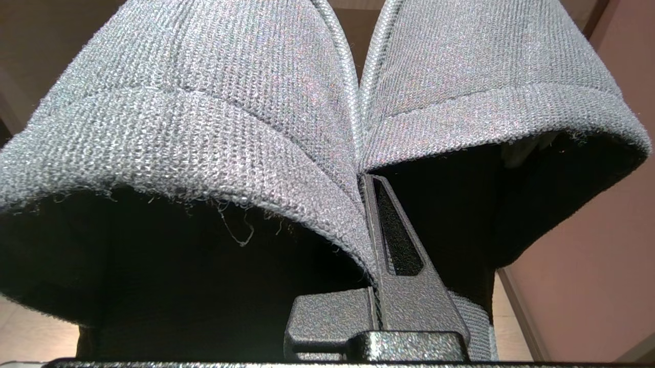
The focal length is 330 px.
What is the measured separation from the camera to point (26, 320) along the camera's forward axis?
2.468ft

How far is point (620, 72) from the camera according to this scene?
0.573 m

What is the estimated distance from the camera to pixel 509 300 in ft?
2.615
